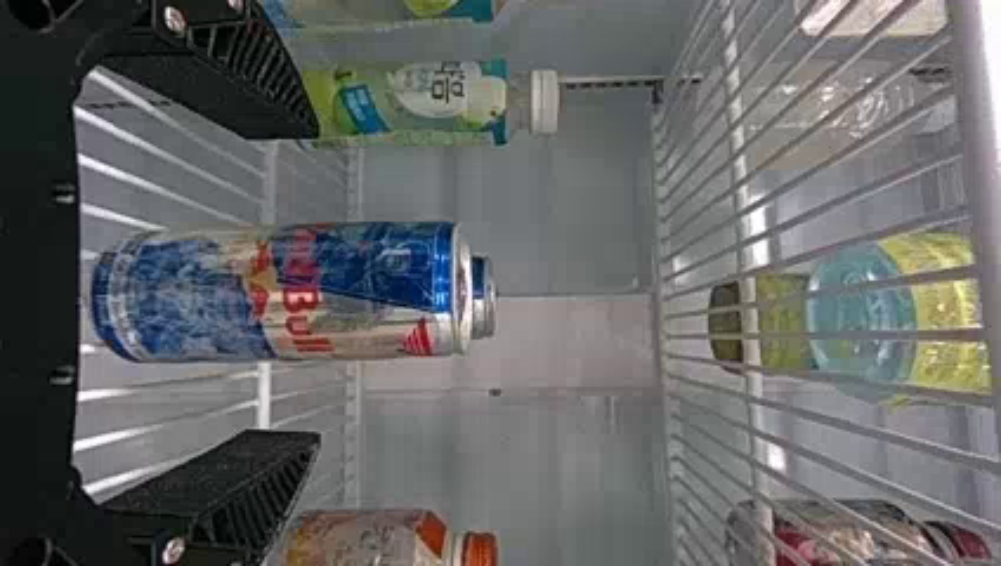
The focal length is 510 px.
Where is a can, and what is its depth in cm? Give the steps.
Position in the image: (308, 291)
Opposite edges: (280, 227), (283, 359)
Span in the image = √((283 - 280)² + (359 - 227)²) = 132 px
Real span ≈ 4.7 cm
Distance = focal length × real span / span in the image = 510 × 4.7 / 132 = 18.2 cm
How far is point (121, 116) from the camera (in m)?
0.499
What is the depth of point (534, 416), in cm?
45.8
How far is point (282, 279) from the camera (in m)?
0.172
